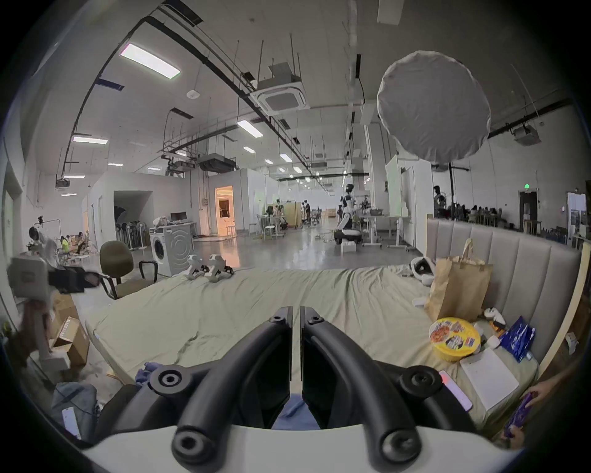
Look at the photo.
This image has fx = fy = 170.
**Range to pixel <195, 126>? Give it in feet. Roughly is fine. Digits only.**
19

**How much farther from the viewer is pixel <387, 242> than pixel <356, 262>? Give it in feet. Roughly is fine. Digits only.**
4

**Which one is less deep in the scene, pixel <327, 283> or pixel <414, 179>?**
pixel <327, 283>

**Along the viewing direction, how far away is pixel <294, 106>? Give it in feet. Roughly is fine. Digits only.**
10

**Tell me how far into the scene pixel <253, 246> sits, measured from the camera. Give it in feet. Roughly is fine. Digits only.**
16

